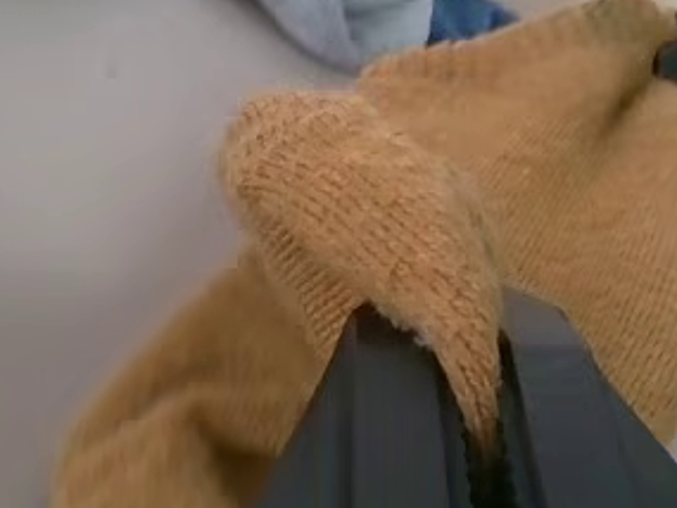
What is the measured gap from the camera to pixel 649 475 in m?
0.066

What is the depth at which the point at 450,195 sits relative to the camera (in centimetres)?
8.5

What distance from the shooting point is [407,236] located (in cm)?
8.0

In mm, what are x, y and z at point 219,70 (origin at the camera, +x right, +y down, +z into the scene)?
(-33, -51, 257)

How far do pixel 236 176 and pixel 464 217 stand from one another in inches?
0.91

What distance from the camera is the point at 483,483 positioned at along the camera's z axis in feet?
0.240

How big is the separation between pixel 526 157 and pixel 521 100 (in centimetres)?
2.0

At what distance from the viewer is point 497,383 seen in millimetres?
75

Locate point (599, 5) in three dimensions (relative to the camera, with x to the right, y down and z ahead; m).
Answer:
(0.058, -0.055, 0.204)

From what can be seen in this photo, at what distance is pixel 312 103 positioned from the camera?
9.3cm

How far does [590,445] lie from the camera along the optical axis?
0.221ft

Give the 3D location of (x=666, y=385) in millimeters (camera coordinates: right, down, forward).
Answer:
(47, 19, 134)

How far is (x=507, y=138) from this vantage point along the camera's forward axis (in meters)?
0.167

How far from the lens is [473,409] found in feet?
0.241

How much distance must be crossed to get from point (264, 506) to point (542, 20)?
15.6 cm

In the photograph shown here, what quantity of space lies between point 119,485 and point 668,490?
0.078 meters
